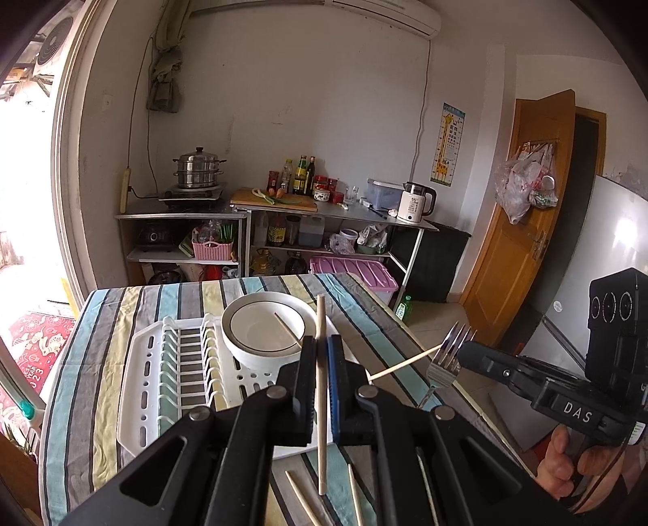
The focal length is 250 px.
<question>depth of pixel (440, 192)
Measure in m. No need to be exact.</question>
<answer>Its depth is about 1.8 meters.</answer>
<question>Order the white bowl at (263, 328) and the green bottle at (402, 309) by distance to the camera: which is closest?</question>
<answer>The white bowl sits closer.</answer>
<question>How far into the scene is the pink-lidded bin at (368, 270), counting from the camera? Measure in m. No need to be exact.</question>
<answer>About 1.6 meters from the camera.</answer>
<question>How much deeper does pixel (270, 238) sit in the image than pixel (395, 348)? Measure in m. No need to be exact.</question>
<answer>Pixel (270, 238) is farther by 1.1 meters.</answer>
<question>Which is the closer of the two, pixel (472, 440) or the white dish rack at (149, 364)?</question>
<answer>Pixel (472, 440) is nearer.</answer>
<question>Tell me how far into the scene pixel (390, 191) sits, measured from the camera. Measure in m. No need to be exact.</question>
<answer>Approximately 1.5 meters.</answer>
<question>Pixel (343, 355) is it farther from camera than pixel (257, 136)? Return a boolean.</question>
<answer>false</answer>
